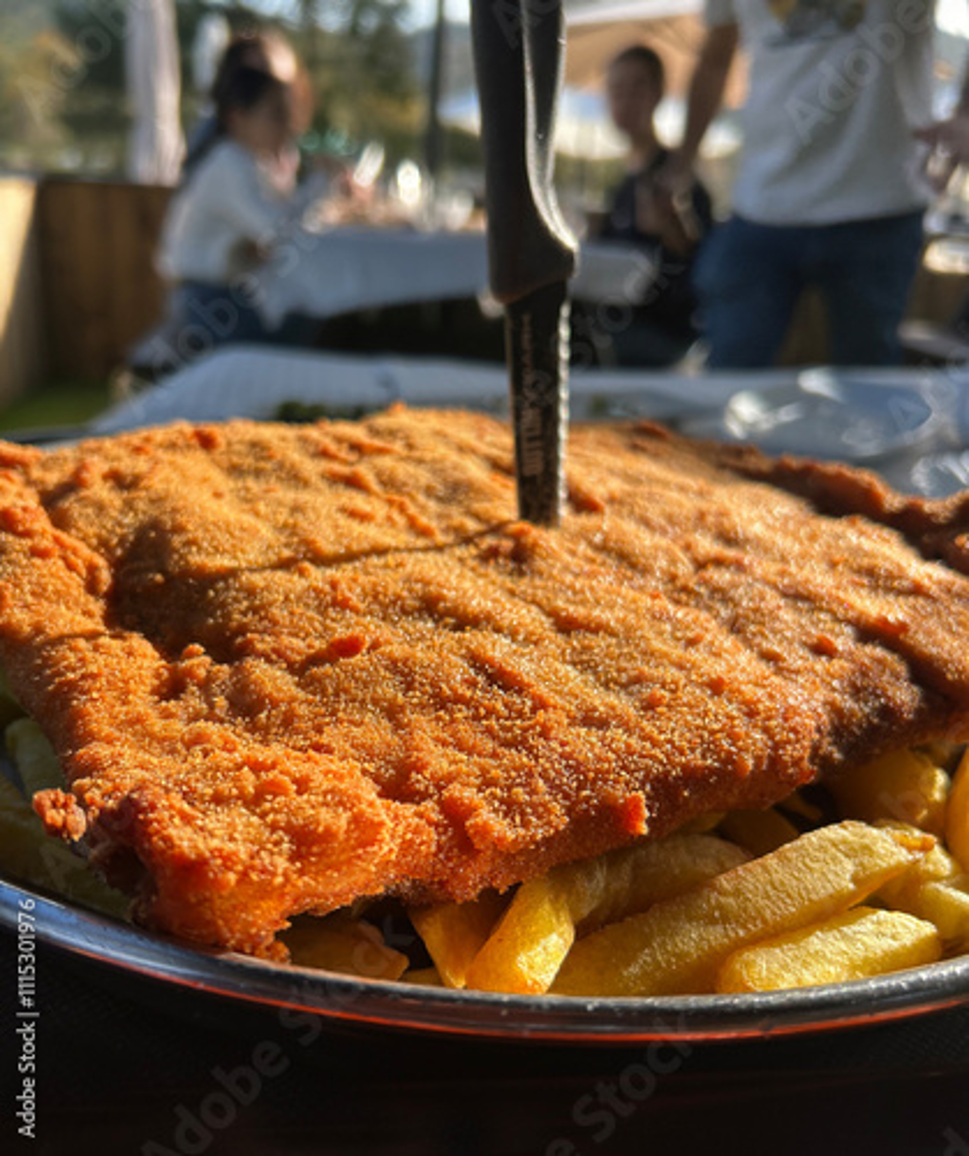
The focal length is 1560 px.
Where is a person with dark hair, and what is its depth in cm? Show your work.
Location: (648, 225)
Endpoints: (641, 45), (655, 366)
Size in the image = √((655 - 641)² + (366 - 45)²) = 321 px
True size ≈ 91.1 cm
Distance from the camera = focal length × true size / size in the image = 1560 × 91.1 / 321 = 442.7 cm
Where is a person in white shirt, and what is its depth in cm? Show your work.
Location: (234, 220)
Endpoints: (206, 350), (262, 72)
Size in the image = √((262 - 206)² + (350 - 72)²) = 284 px
True size ≈ 74.6 cm
Distance from the camera = focal length × true size / size in the image = 1560 × 74.6 / 284 = 409.8 cm
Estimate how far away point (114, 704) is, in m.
2.049
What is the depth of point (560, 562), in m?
2.213
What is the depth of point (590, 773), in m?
2.026
